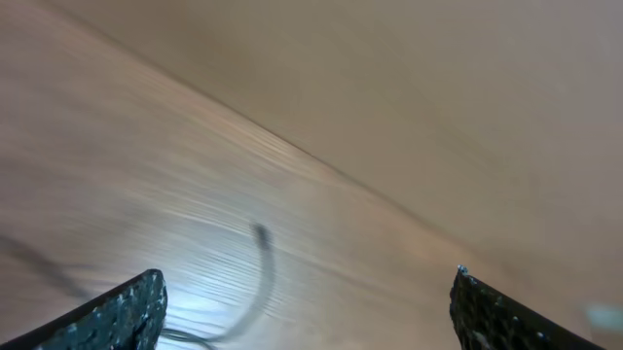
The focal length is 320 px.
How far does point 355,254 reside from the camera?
523 mm

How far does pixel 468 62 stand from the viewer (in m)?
0.322

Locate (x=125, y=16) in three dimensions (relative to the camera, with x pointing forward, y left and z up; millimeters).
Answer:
(365, 219, 186)

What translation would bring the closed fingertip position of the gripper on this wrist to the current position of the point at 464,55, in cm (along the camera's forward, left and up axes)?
(22.2, -15.4, 15.4)

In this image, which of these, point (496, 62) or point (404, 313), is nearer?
point (496, 62)

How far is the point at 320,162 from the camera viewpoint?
1.759 feet

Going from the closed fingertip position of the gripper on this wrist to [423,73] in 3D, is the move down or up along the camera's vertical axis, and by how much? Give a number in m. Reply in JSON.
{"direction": "up", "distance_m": 0.145}

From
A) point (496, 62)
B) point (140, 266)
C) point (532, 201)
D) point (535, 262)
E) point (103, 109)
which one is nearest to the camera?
point (496, 62)

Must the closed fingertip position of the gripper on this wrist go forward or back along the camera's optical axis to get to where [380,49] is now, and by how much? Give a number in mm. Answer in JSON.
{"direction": "forward", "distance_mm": 236}

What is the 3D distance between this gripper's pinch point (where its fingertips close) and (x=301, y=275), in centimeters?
37.7

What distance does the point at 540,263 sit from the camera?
28.32 inches

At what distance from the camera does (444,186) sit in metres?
0.526

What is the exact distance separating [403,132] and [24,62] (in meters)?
0.452

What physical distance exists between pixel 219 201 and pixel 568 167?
47.2 cm

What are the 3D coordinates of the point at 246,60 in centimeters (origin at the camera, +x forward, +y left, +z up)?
(38.4, 8.0, 14.0)

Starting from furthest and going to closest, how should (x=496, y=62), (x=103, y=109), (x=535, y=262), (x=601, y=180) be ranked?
1. (x=535, y=262)
2. (x=601, y=180)
3. (x=103, y=109)
4. (x=496, y=62)

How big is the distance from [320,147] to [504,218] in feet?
1.205

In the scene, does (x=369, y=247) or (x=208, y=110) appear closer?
(x=208, y=110)

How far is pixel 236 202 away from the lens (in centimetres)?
43.1

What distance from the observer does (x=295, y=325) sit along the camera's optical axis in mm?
429

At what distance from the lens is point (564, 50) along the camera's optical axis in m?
0.290

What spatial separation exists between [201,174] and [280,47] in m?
0.191

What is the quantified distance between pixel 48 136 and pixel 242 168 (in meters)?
0.220

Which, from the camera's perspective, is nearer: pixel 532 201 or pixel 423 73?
pixel 423 73

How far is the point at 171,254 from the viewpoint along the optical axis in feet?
1.210

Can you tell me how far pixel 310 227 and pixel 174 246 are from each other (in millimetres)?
196

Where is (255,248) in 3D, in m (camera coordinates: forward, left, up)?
(0.429, 0.077, -0.099)
